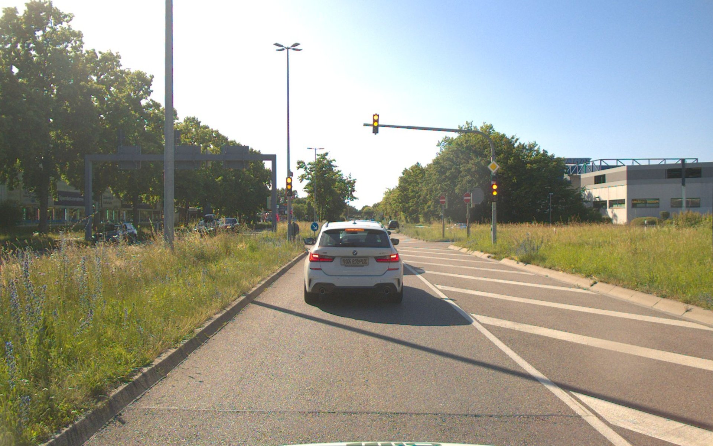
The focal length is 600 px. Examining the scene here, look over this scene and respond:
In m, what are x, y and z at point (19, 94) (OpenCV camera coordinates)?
(-20.78, -7.17, 36.28)

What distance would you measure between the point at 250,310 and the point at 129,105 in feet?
190

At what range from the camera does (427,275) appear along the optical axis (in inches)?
644

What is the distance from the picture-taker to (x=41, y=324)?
6.41 meters

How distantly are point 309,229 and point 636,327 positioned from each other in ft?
131

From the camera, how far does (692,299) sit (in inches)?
419

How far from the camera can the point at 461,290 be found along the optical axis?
13188 mm

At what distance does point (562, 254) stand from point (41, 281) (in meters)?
14.6

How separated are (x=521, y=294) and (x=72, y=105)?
40.6m

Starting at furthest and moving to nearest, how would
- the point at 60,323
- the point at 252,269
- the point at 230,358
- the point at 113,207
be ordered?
1. the point at 113,207
2. the point at 252,269
3. the point at 230,358
4. the point at 60,323

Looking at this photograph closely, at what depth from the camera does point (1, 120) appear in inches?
1292

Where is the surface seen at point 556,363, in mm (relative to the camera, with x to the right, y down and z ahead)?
(2115, 1491, 6527)

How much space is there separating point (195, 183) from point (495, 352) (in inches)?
2823

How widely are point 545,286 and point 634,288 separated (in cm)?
218

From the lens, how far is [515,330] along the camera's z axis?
8.48m

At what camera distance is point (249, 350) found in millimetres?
7088

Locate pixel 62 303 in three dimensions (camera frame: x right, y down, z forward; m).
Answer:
(-3.78, 1.01, 7.57)

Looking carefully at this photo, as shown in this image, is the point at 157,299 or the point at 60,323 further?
the point at 157,299

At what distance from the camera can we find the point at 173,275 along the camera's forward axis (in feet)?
38.9

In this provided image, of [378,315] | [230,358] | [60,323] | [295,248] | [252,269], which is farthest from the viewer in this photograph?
[295,248]

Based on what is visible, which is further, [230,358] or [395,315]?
[395,315]

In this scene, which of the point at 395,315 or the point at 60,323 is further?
the point at 395,315

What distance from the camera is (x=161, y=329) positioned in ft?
23.0
